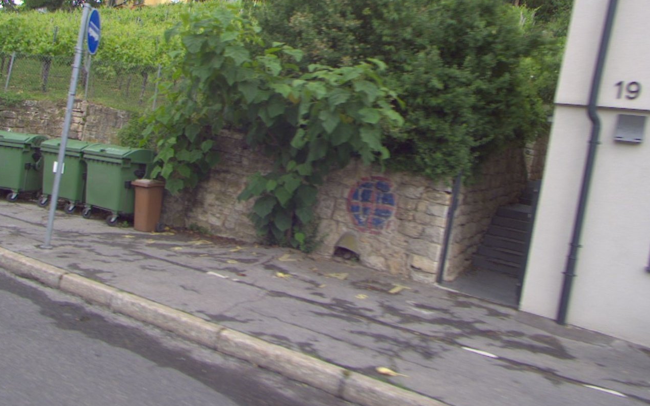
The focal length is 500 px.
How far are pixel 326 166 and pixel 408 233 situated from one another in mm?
1587

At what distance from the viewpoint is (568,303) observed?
659 cm

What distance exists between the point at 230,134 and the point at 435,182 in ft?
13.2

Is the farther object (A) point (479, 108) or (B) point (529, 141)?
(B) point (529, 141)

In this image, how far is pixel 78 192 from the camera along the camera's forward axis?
9604mm

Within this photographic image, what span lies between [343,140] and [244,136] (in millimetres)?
2593

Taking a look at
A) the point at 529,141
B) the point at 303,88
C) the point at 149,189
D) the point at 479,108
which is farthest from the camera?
the point at 529,141

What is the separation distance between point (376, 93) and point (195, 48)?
2.55 meters

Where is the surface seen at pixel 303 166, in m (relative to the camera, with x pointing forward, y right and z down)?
(7.70, -0.33, -0.54)

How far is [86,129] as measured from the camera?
11.4 metres

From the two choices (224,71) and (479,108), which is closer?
(224,71)

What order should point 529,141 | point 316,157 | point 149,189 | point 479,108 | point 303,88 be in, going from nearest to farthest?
1. point 316,157
2. point 303,88
3. point 479,108
4. point 149,189
5. point 529,141

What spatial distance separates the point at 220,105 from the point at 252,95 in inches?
60.6

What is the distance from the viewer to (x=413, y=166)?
7.88 m

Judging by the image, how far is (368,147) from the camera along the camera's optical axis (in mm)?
6011

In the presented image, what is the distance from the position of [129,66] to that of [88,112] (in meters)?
1.80

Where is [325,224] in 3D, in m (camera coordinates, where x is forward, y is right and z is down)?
(8.49, -0.02, 0.35)

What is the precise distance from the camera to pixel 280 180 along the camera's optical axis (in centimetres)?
824

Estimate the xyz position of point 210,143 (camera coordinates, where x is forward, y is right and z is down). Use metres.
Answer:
(9.58, -2.23, -1.11)

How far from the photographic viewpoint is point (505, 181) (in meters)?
11.4

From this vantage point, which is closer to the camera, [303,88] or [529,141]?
[303,88]

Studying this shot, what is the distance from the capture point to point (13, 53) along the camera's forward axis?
13.0 meters

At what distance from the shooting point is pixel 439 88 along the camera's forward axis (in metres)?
6.98
